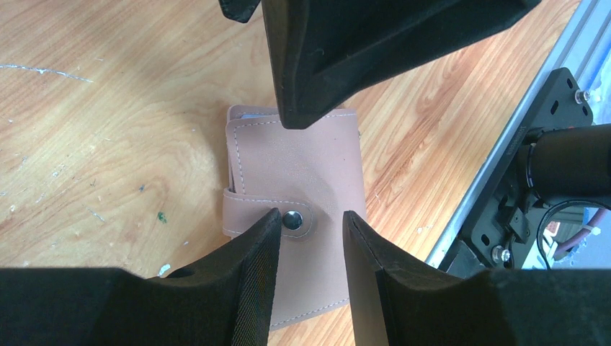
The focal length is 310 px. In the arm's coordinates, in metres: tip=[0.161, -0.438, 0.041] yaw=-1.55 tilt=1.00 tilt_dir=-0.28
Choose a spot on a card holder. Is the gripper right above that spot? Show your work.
Card holder: at (302, 166)
Spot straight below the gripper: (301, 213)
Offset right in the image ≈ -0.001 m
Offset up in the image ≈ 0.024 m
Image right, in the arm's axes = (cos(yaw), sin(yaw)) = (cos(-1.55), sin(-1.55)) = (0.021, -1.000)
Image up, in the arm's axes = (-sin(yaw), cos(yaw)) = (1.000, 0.021)
Move = offset right · image right + offset up · image up = -0.001 · (0.021, -1.000) + 0.024 · (1.000, 0.021) = (0.024, 0.002) m
New position = tip + move = (0.161, -0.438) + (0.024, 0.002) = (0.185, -0.436) m
Distance to move = √(0.024² + 0.002²) = 0.024 m
Lined up (within 0.02 m)? 0.024 ≥ 0.02, so no
